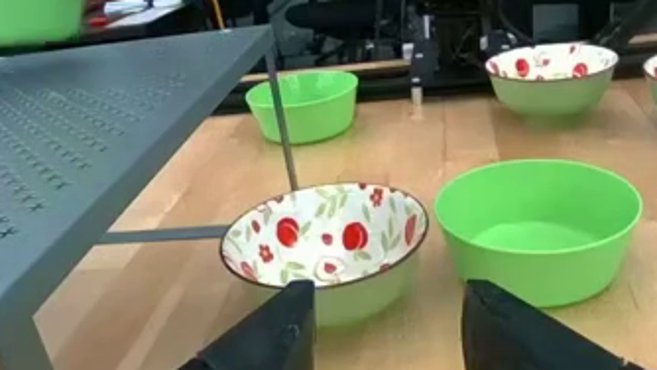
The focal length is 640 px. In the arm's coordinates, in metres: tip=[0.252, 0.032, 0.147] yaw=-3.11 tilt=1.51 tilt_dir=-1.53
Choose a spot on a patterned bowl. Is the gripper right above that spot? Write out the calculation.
Patterned bowl: at (335, 233)
Where the gripper would land: below the picture
Gap right in the picture: about -0.029 m
Gap up in the picture: about 0.289 m
Picture right, in the arm's axes = (cos(yaw), sin(yaw)) = (cos(-3.11), sin(-3.11)) = (-1.000, -0.032)
Picture up, in the arm's axes = (-sin(yaw), cos(yaw)) = (0.032, -1.000)
Move = gap right * picture right + gap up * picture up = -0.029 * (-1.000, -0.032) + 0.289 * (0.032, -1.000) = (0.038, -0.288) m
New position = tip + move = (0.252, 0.032) + (0.038, -0.288) = (0.290, -0.256) m
Length of the move = sqrt(0.038^2 + (-0.288)^2) = 0.290 m
Lined up (within 0.02 m)? 0.290 >= 0.02, so no
